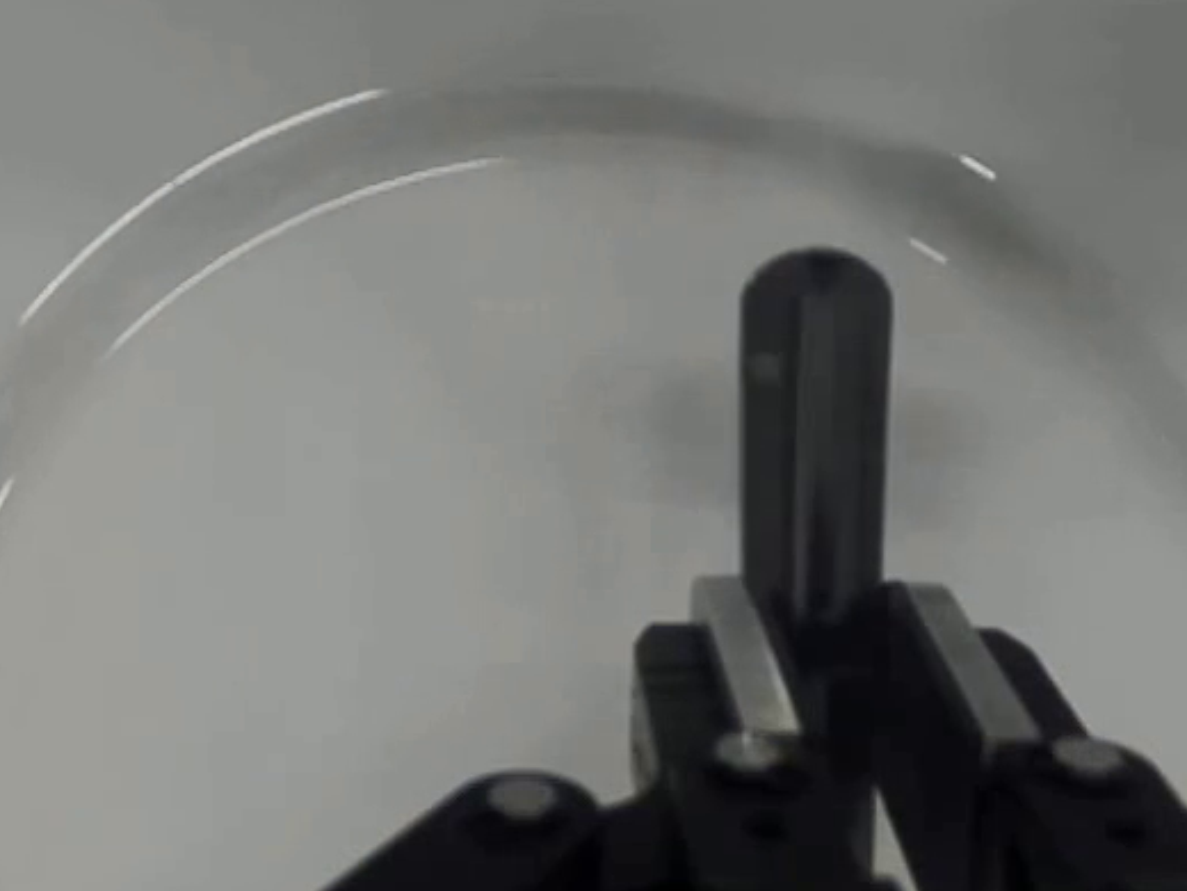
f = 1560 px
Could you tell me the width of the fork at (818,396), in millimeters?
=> 15
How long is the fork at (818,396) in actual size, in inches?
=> 1.6
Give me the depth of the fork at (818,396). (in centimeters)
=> 16.4
